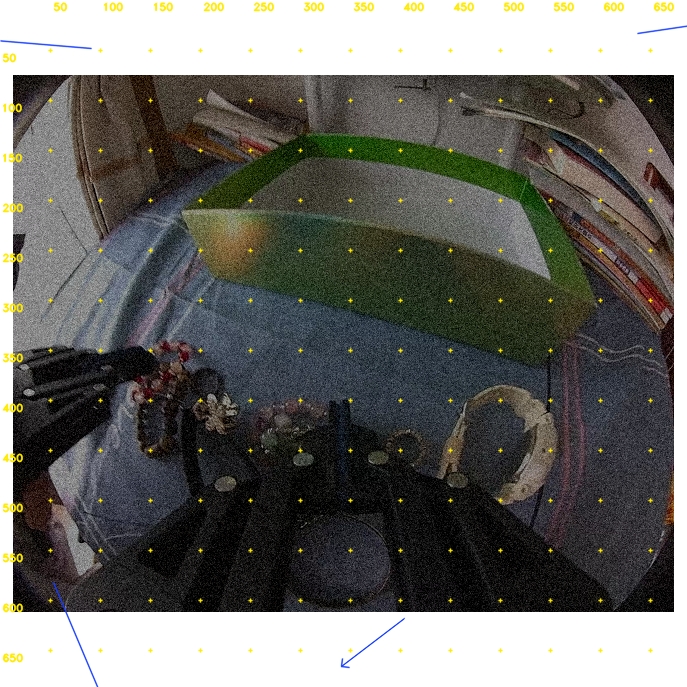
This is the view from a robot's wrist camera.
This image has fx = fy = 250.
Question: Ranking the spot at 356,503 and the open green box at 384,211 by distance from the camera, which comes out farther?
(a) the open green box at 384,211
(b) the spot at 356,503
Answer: a

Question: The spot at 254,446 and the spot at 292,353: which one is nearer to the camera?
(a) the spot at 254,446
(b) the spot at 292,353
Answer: a

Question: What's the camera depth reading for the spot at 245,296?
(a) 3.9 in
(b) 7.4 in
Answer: b

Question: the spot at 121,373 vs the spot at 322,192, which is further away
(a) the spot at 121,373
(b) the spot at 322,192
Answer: b

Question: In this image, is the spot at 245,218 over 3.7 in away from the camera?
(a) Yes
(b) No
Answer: a

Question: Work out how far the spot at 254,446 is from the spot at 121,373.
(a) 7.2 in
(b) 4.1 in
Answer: b

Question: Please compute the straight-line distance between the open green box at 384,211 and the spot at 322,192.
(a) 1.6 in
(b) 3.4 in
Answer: b

